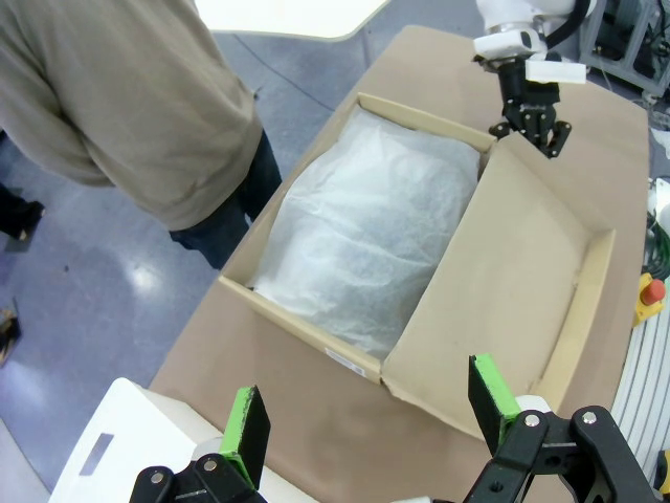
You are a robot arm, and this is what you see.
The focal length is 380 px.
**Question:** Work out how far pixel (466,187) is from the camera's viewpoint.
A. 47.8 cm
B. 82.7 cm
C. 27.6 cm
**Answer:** A.

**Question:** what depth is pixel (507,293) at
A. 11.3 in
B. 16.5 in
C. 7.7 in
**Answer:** B.

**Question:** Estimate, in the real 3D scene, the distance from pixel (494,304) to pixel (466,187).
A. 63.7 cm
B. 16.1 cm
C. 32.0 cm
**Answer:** B.

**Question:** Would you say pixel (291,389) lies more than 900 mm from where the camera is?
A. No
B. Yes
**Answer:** A.

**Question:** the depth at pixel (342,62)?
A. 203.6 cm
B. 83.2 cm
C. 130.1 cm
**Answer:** A.

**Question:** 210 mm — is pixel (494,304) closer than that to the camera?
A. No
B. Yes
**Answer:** A.

